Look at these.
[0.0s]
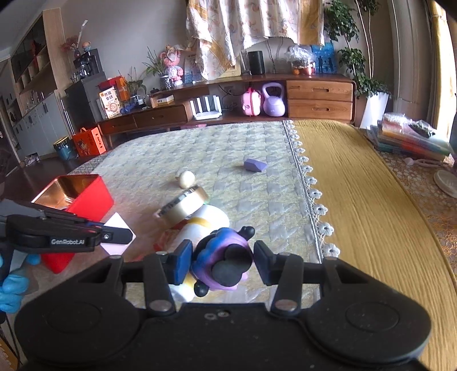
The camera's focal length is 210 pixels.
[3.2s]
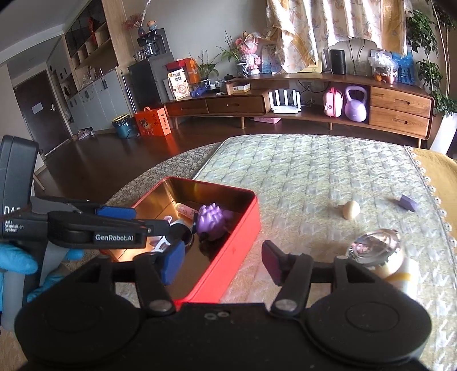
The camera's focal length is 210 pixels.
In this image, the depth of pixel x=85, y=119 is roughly 11.0 feet.
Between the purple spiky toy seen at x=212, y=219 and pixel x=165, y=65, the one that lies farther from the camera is pixel x=165, y=65.
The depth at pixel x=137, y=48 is 6.7 feet.
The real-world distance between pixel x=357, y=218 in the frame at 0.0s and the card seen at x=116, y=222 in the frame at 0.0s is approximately 1.0 feet.
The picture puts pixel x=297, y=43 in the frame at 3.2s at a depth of 4.3 feet.
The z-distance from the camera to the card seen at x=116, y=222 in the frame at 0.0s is 0.7 feet.
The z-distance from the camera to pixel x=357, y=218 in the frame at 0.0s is 0.8 feet.
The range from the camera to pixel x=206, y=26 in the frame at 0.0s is 4.4 feet.
